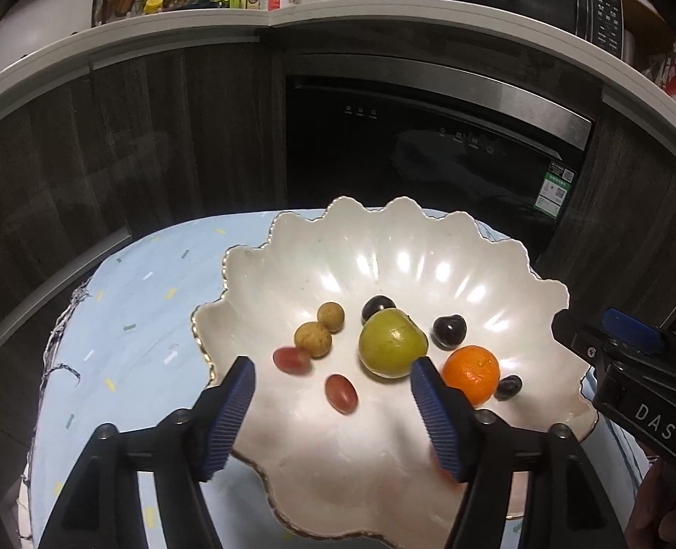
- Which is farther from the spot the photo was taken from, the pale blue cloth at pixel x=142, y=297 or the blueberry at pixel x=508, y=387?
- The pale blue cloth
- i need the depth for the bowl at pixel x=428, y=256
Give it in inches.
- 11in
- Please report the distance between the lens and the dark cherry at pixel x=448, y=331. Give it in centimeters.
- 21cm
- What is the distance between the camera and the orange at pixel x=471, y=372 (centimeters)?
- 17cm
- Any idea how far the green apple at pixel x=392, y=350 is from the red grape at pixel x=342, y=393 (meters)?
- 0.04m
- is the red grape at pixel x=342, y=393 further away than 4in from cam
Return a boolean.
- True
